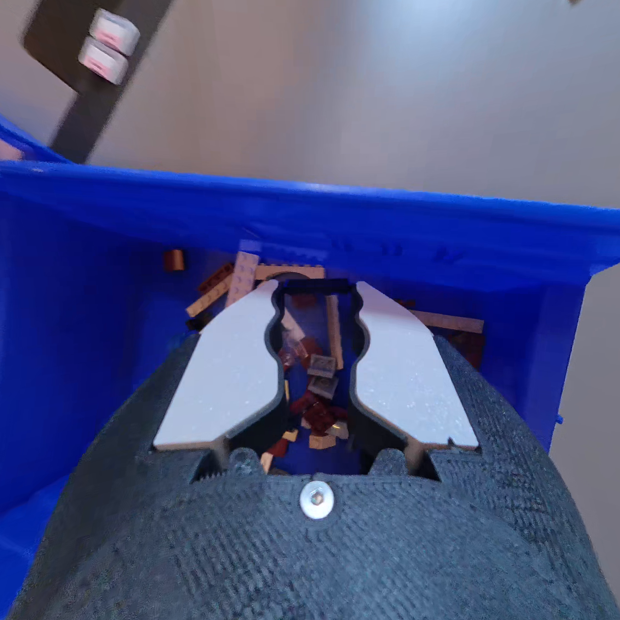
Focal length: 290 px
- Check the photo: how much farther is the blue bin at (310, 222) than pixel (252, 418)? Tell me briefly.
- Around 1.7 inches, I think.
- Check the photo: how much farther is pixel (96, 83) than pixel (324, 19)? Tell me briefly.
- Around 2.1 inches, I think.
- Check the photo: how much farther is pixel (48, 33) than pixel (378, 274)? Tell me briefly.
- Around 3.1 inches, I think.
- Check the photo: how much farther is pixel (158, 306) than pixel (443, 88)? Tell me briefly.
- Around 2.4 inches, I think.
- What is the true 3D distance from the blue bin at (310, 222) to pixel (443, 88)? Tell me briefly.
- 5.7 inches
